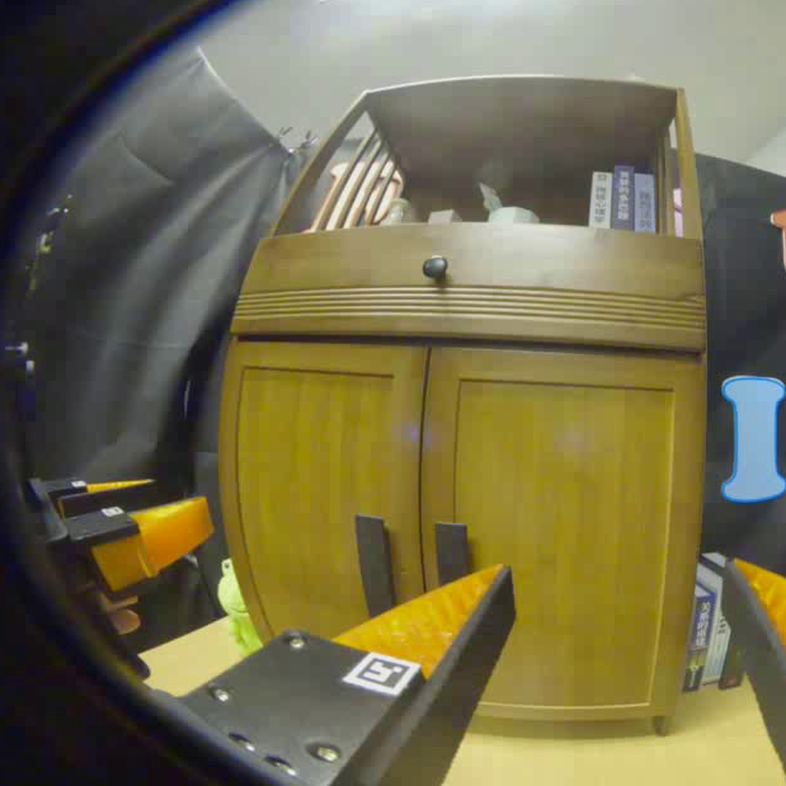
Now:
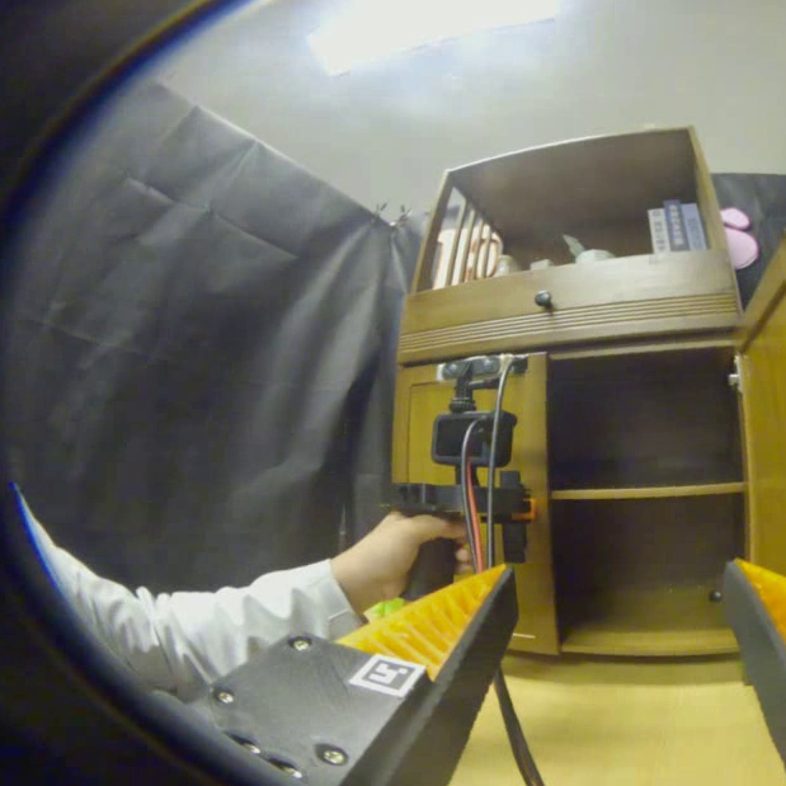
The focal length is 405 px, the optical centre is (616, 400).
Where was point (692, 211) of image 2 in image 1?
[647, 183]
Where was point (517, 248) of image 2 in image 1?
[419, 192]
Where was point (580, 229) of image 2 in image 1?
[503, 180]
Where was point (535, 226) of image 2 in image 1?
[448, 169]
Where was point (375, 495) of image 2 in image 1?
[215, 480]
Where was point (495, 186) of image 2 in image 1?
[417, 115]
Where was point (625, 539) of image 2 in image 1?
hidden
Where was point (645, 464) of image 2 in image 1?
hidden
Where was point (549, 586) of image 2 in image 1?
hidden
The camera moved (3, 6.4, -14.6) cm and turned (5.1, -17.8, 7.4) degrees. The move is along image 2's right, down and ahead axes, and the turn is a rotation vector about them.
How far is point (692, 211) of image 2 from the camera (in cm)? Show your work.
Match in image 1: (647, 183)
Lens distortion: too large to triangulate
Depth ≈ 79.6 cm
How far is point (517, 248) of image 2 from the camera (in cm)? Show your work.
Match in image 1: (419, 192)
Lens distortion: too large to triangulate
Depth ≈ 104.6 cm
